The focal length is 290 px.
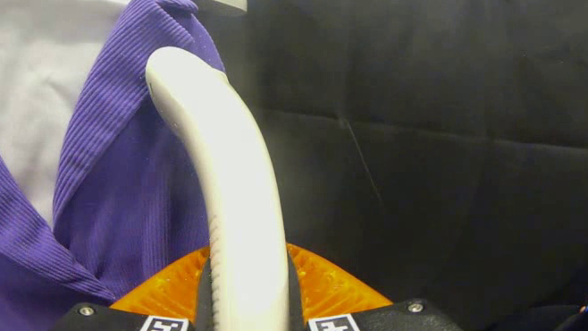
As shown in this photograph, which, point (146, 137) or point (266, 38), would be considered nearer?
point (146, 137)

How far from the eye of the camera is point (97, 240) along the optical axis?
0.555ft

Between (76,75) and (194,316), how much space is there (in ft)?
0.590

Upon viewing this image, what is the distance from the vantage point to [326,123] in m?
0.668

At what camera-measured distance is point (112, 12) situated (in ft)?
0.502

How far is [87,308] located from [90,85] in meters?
0.150

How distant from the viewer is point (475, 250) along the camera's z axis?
20.52 inches

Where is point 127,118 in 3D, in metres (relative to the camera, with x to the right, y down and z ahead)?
(-0.103, -0.031, 0.159)

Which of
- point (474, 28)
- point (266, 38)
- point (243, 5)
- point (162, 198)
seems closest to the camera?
point (162, 198)

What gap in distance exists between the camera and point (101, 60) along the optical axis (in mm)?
146

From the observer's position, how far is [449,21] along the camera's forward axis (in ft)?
1.581

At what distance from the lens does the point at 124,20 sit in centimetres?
15.2

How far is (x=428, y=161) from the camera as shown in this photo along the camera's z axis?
0.553 meters

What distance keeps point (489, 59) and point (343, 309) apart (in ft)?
1.939

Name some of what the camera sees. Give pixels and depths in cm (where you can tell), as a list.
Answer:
- white shirt (27, 72): 11.9 cm
- black booth wall (456, 99): 50.5 cm
- garment steamer (228, 188)

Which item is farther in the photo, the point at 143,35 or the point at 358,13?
the point at 358,13

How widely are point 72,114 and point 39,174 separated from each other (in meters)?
0.052

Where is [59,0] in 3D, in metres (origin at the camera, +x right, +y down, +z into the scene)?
(-0.158, -0.123, 0.119)
